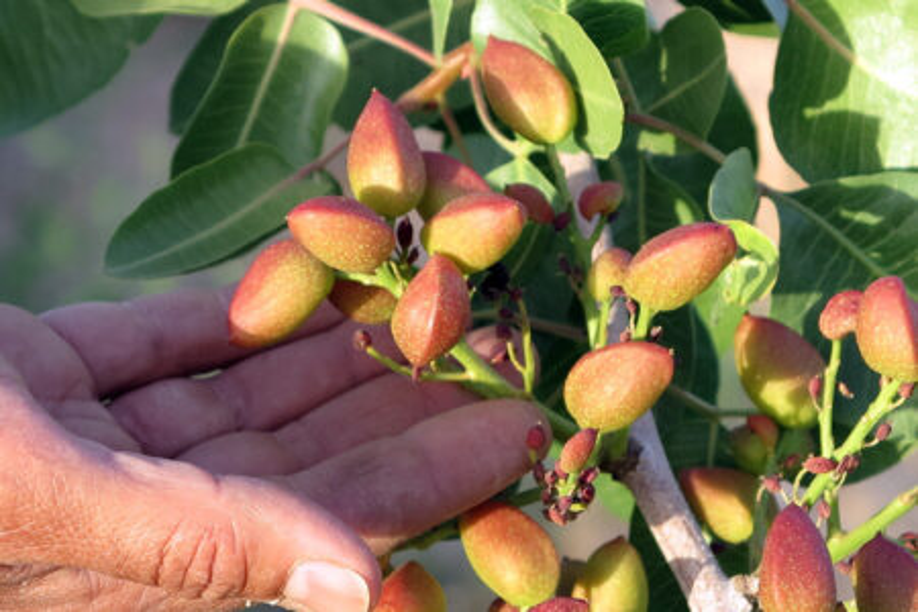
the unripe pistachio at (384, 160) width, estimated: 0.012 metres
the unripe pistachio at (384, 160) real-world length: 0.022 metres
3D distance between the unripe pistachio at (384, 160) and the green leaf at (211, 213): 0.057 metres
the green leaf at (211, 213) grasp width: 0.018 metres
measured depth of the pistachio stem at (857, 437): 0.288 metres
